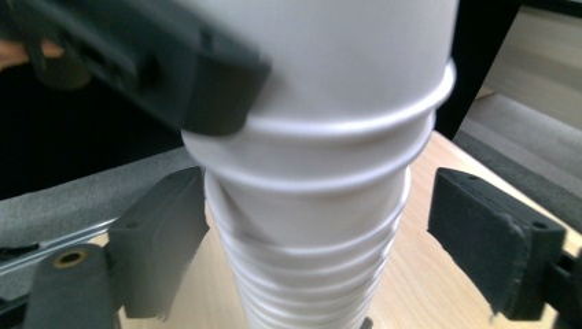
- I need to know: is pixel x=324, y=299 nearer the camera than pixel x=175, y=203 is? True or false?
- False.
- camera to pixel x=515, y=141 distance pls
Answer in centimetres.
- Its depth is about 148 centimeters.
- distance pixel x=168, y=150 and pixel x=485, y=159
Answer in centimetres.
- Roughly 148 centimeters.
